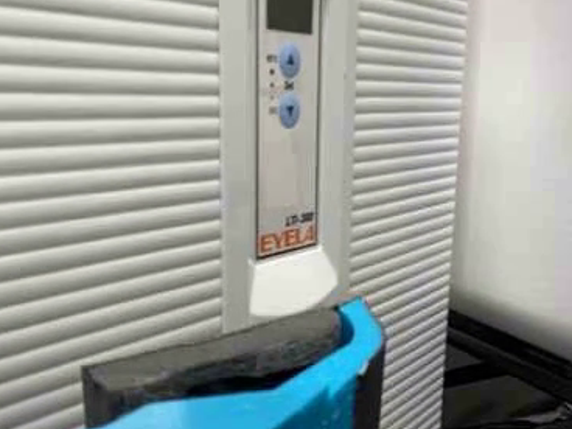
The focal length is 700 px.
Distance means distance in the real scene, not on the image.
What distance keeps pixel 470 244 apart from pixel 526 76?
0.340 ft

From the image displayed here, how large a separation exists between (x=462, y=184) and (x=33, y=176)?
297 mm

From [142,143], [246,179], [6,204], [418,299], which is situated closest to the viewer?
[6,204]

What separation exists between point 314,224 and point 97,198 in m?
0.109

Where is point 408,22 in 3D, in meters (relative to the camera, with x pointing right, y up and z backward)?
(0.056, 0.088, -0.327)

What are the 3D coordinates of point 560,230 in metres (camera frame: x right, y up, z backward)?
(0.140, -0.009, -0.368)

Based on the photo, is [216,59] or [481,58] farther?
[481,58]

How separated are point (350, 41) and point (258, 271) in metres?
0.102

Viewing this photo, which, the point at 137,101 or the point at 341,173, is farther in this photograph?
the point at 341,173

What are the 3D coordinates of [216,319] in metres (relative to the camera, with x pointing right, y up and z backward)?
(-0.025, -0.037, -0.247)

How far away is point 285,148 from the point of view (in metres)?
0.267

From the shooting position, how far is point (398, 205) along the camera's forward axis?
341 mm

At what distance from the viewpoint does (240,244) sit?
0.252 m

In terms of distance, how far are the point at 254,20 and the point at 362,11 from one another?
0.068 m

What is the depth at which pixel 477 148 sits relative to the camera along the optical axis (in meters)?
0.416

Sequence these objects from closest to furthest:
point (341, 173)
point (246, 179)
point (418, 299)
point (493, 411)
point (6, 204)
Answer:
point (6, 204) < point (246, 179) < point (341, 173) < point (418, 299) < point (493, 411)

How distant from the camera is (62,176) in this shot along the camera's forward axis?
19.4cm

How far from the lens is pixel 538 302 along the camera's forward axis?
38.5cm

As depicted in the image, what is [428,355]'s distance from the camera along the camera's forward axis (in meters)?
0.390

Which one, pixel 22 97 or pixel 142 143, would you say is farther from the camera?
pixel 142 143

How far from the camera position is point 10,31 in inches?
7.01

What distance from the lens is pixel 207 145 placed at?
0.234 m
